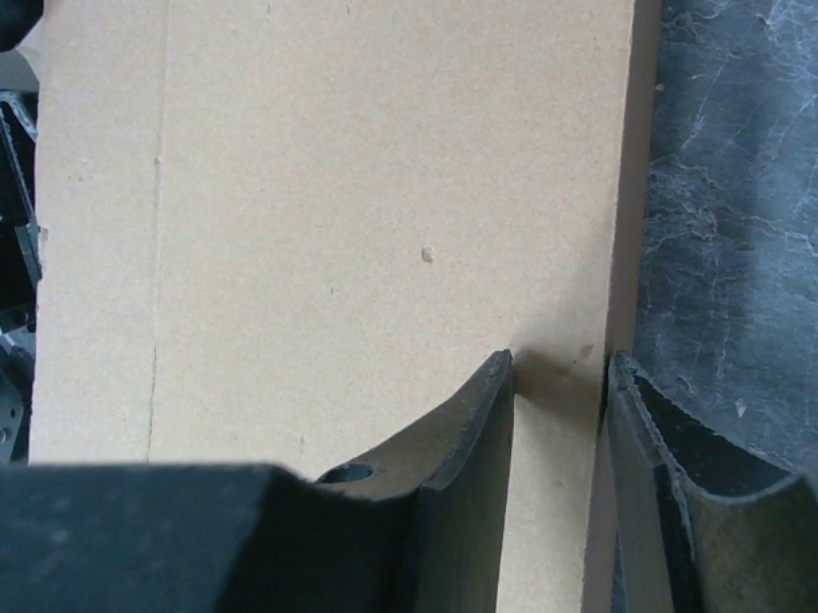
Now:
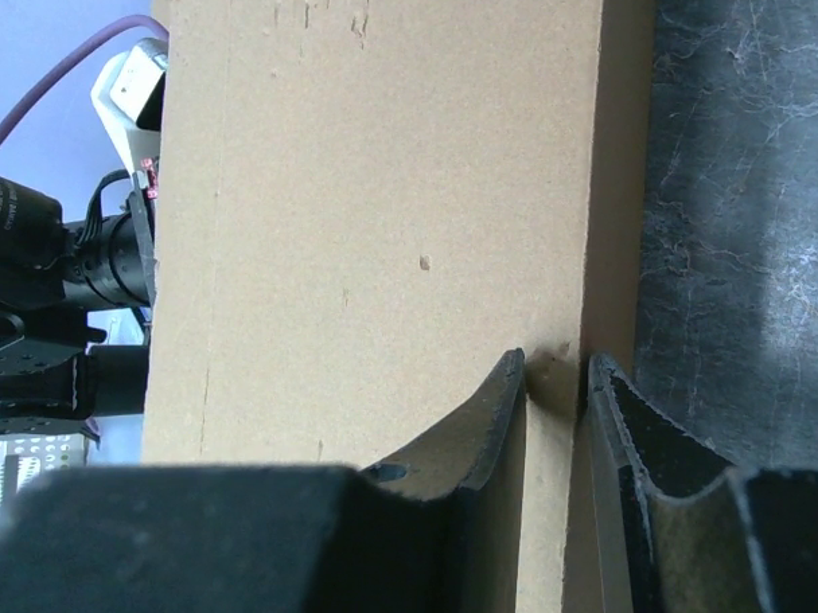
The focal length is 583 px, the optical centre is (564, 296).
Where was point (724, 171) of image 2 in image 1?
[754, 137]
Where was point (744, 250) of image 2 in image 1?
[777, 217]
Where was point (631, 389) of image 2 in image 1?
on the gripper
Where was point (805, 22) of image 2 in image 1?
out of view
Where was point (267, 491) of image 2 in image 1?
on the gripper
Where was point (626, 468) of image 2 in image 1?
on the gripper
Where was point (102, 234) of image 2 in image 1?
out of view
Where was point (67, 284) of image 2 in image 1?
out of view
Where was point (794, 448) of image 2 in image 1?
out of view
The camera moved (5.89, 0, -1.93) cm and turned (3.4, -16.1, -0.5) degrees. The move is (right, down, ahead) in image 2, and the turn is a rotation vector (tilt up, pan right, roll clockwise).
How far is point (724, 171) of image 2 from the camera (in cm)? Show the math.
Match in image 1: (754, 137)
Lens distortion: small
With the camera's turn undone = (754, 137) rotated by (-3.4, 16.1, 0.5) degrees = (956, 156)
Parallax in x = 956 - 724 = 232 px
Pixels from centre = 956 - 564 = 392 px
Depth = (focal length * move right - pixels from centre * move ahead) / parallax = (583 * 5.89 - 392 * (-1.93)) / 232 = (3433.87 - (-756.56)) / 232 = 4190.43 / 232 = 18.1 cm
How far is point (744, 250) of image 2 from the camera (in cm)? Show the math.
Match in image 1: (777, 217)
Lens distortion: small
With the camera's turn undone = (777, 217) rotated by (-3.4, 16.1, 0.5) degrees = (989, 245)
Parallax in x = 989 - 744 = 245 px
Pixels from centre = 989 - 564 = 425 px
Depth = (focal length * move right - pixels from centre * move ahead) / parallax = (583 * 5.89 - 425 * (-1.93)) / 245 = (3433.87 - (-820.25)) / 245 = 4254.12 / 245 = 17.4 cm
